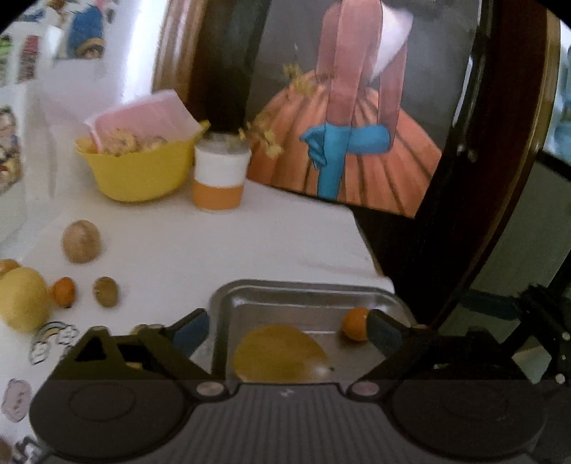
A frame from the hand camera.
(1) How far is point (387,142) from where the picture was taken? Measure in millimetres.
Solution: Maybe 671 mm.
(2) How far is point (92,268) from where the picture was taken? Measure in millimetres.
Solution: Maybe 231 mm.
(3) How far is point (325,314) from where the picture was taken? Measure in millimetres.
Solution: Maybe 256 mm.
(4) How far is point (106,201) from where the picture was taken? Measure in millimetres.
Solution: Maybe 341 mm.
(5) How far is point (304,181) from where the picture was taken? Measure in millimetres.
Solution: Maybe 736 mm.
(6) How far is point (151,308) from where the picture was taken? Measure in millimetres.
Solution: Maybe 218 mm.
